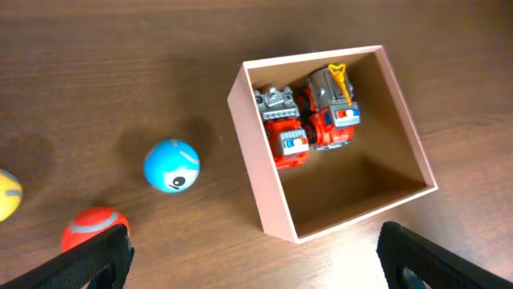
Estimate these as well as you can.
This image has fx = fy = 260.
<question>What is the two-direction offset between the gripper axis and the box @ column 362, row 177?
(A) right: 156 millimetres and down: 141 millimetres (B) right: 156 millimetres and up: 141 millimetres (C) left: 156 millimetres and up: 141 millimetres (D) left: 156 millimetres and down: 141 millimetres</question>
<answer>A</answer>
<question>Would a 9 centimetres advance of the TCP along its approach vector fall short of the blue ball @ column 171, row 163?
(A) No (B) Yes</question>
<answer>B</answer>
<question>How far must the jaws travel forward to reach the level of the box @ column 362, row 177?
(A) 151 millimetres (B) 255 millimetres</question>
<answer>B</answer>
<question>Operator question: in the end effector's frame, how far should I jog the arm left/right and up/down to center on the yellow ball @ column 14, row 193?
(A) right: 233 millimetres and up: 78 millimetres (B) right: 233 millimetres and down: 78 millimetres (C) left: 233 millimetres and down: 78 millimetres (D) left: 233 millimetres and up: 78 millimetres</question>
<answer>C</answer>
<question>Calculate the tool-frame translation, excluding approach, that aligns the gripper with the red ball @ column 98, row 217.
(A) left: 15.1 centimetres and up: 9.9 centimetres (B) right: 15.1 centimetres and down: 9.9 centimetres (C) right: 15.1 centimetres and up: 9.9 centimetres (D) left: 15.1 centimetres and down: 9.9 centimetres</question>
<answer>D</answer>
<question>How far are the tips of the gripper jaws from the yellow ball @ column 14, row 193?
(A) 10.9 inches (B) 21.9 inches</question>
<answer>A</answer>
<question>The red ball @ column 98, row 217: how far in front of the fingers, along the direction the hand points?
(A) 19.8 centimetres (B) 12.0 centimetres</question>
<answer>B</answer>
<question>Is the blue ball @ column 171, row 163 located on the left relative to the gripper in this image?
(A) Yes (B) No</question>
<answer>A</answer>
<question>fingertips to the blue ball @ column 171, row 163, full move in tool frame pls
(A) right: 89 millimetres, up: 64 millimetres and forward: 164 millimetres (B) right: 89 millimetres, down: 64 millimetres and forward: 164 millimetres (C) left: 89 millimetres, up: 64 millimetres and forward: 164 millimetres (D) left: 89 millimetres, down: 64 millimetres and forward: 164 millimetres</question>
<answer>D</answer>
